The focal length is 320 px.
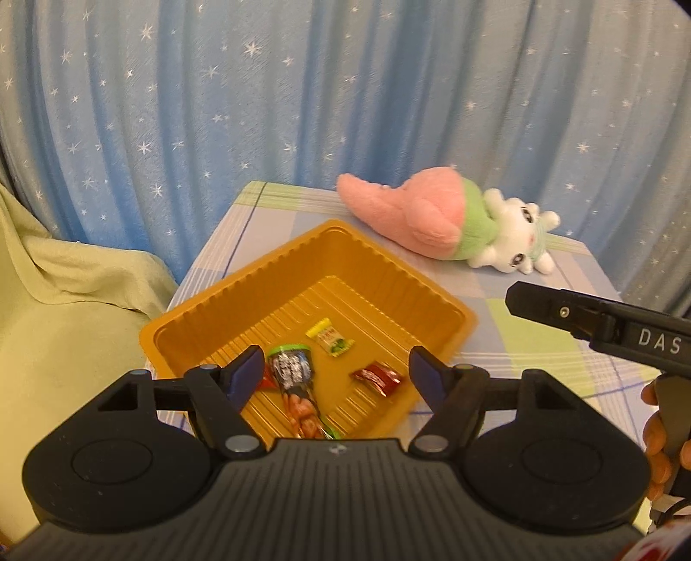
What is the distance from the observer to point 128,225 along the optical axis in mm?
790

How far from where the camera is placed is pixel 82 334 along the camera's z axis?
645mm

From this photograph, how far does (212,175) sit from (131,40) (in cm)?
37.2

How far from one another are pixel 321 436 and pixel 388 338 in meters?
0.144

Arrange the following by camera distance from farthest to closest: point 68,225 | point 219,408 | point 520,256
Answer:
1. point 68,225
2. point 520,256
3. point 219,408

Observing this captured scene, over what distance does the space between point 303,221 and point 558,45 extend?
25.30 inches

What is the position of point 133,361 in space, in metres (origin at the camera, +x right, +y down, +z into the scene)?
(-0.485, 0.208, 0.631)

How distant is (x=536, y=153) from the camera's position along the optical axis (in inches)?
23.98

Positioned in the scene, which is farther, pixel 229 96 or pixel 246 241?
pixel 229 96

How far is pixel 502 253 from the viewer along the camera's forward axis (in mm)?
452

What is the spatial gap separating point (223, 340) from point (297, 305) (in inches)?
3.88

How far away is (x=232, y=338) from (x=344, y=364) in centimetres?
12.4

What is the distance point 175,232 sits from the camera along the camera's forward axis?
2.455 ft

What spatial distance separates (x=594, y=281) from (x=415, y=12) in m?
0.645

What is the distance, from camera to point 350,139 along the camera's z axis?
60.5 centimetres

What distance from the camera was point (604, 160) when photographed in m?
0.520

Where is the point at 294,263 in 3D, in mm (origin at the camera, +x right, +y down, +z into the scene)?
(-50, -12, 366)

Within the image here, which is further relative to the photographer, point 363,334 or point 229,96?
point 229,96

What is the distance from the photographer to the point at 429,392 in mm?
109

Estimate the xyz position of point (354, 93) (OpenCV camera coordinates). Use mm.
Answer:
(31, -335, 535)

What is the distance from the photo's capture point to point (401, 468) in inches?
2.09

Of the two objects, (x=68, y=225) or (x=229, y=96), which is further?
(x=68, y=225)

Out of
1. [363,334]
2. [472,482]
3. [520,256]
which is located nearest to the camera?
[472,482]
